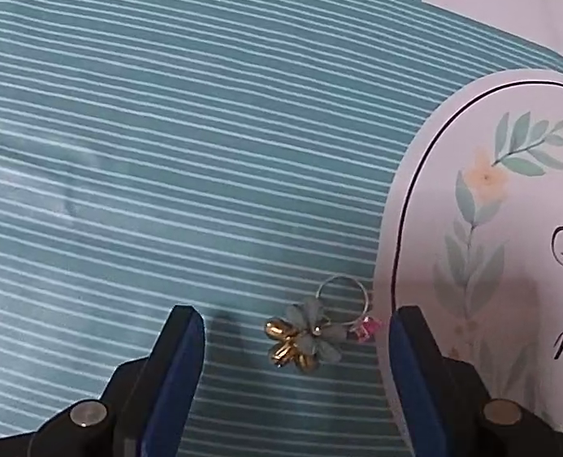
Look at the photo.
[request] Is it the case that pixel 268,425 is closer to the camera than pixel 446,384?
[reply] No
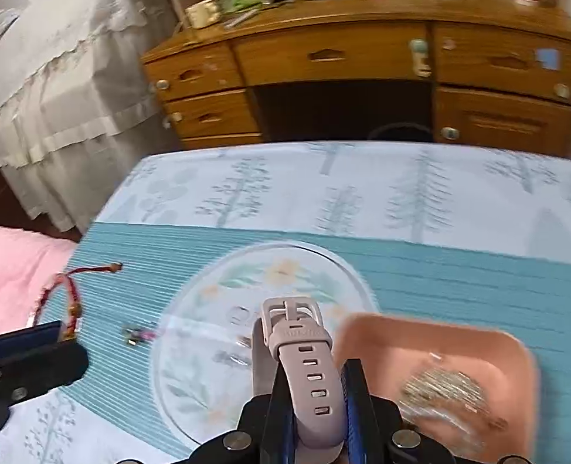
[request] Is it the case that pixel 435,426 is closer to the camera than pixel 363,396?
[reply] No
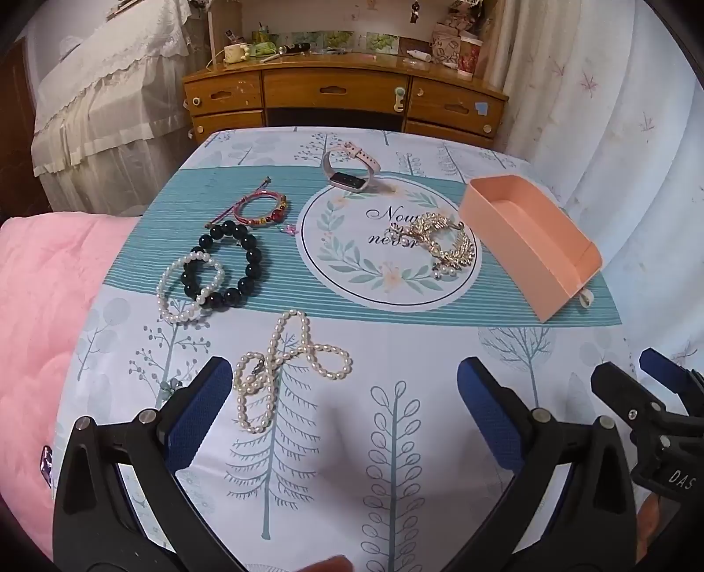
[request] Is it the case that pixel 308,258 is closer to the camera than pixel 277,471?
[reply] No
